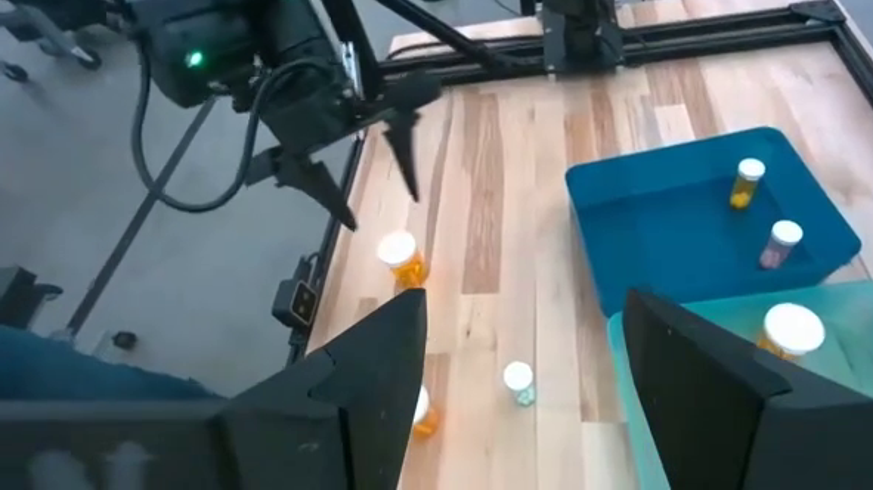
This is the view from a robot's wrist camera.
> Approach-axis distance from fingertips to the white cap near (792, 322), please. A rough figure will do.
Something like 11 in.
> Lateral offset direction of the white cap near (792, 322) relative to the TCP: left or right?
Right, no doubt.
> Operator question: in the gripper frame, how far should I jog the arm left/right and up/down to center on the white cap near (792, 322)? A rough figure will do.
Go 11 in right and 7 in down.
